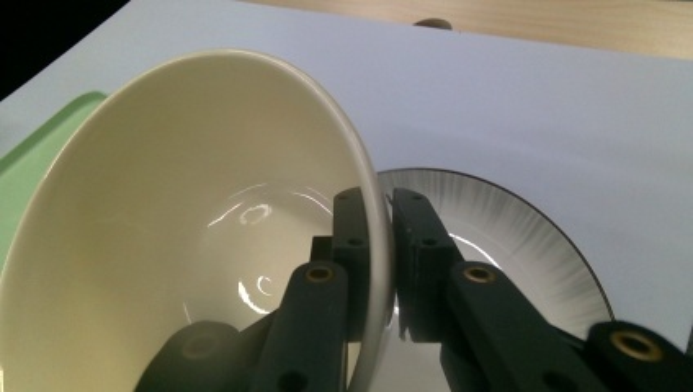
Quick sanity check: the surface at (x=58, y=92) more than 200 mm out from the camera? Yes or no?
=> yes
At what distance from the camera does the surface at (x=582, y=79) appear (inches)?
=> About 10.2 in from the camera.
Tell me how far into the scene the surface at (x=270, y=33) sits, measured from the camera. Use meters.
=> It's 0.406 m away.
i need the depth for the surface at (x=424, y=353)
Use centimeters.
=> That's 18.9 cm.
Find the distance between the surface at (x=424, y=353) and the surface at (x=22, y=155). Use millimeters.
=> About 482 mm, straight-line.
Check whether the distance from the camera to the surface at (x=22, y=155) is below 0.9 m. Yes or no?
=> yes
